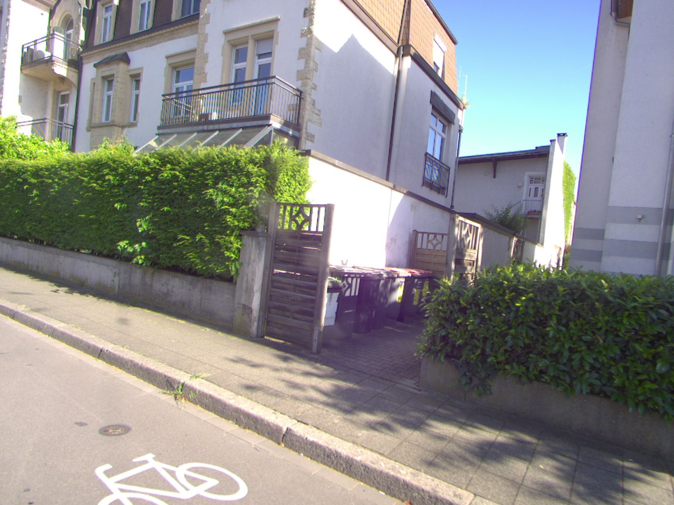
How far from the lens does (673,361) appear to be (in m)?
3.06

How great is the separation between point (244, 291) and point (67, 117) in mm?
19709

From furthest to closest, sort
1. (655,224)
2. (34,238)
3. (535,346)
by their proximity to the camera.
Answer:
(34,238)
(655,224)
(535,346)

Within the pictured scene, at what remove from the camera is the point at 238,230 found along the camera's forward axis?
5953mm

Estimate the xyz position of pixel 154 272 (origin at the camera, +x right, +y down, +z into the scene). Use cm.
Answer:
(-303, 33, 717)

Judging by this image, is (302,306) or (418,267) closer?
(302,306)

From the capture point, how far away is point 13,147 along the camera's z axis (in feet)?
41.1

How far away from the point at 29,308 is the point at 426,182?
13863 mm

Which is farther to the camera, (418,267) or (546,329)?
(418,267)

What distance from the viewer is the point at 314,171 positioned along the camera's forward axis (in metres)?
6.57

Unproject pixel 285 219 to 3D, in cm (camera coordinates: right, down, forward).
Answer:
(-70, -44, 579)

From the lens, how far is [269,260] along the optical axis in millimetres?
5805

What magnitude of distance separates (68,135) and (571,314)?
2301 cm

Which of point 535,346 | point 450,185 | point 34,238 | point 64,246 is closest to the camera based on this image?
point 535,346

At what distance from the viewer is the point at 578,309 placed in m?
3.46

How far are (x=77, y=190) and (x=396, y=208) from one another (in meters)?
6.39

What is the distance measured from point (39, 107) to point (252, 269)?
2211 centimetres

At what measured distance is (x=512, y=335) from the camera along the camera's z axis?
3.74 m

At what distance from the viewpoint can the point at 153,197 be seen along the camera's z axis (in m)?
7.14

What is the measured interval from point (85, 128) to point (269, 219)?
17829mm

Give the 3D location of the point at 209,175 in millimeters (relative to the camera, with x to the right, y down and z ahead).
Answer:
(-1865, -1091, 6276)

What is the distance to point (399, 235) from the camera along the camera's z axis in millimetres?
9069

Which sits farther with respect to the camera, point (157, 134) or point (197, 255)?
point (157, 134)
